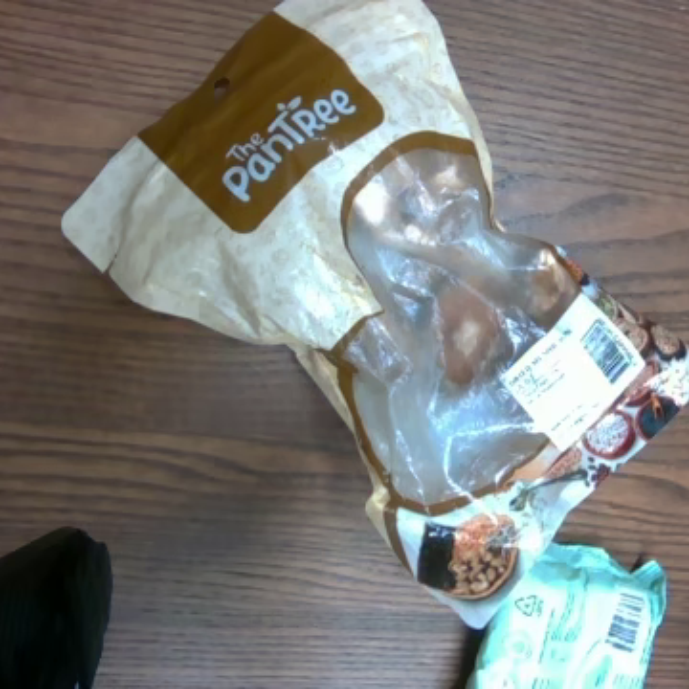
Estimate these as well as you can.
Left or right: which direction should I push the mint-green pack at pixel x=578, y=619 to widen its gap from the photo's centre line? Return JSON.
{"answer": "right"}
Because of the mint-green pack at pixel x=578, y=619, which side of the frame is the safe lane, right or left? Return JSON.
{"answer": "left"}
